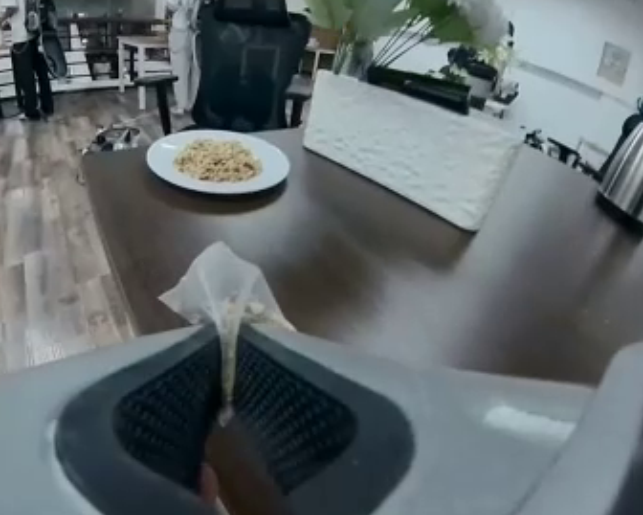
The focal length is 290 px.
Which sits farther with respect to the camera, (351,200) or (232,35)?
(232,35)

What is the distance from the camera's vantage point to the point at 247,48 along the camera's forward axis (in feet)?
3.33

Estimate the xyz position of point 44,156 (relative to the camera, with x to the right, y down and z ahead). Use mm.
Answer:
(-1909, -627, 1325)

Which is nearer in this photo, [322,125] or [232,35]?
[322,125]

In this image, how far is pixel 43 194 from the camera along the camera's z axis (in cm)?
111.0

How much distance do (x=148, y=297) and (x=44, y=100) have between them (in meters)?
3.25

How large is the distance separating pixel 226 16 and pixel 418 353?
137.8 centimetres

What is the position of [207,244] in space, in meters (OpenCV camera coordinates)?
(-0.079, -0.007, 0.194)

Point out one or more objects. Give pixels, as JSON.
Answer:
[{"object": "tea bag", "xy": [222, 284]}]

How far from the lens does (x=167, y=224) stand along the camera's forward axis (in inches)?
7.63

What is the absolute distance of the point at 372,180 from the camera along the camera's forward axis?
35.0 centimetres

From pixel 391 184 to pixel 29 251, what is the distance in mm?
1448

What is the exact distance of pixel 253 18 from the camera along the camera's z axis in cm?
93.1

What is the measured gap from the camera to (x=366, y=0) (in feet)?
0.69

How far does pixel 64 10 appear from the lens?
2006 millimetres

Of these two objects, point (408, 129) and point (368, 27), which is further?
point (408, 129)

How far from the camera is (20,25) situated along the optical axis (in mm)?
969

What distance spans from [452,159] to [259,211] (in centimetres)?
20.0
